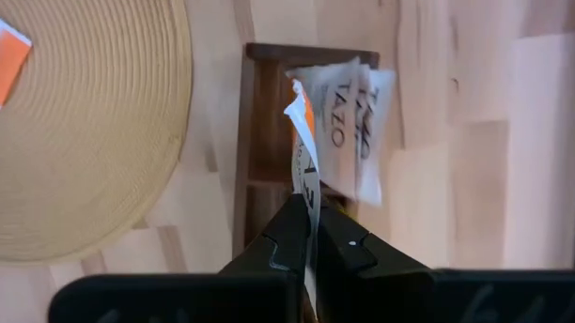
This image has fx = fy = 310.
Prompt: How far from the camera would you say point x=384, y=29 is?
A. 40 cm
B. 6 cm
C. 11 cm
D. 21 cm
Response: D

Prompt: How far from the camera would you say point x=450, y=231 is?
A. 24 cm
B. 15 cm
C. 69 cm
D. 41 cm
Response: A

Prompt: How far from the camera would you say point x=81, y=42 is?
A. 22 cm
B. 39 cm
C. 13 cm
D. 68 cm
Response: A

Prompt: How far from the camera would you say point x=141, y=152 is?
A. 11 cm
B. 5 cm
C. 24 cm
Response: C

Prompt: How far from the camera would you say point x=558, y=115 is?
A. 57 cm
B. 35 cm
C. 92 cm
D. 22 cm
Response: D

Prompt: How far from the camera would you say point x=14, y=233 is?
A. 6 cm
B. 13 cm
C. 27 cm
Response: C

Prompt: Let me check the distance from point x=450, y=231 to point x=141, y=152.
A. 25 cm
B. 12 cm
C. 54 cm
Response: A

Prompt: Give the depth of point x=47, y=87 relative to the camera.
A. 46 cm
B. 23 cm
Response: B

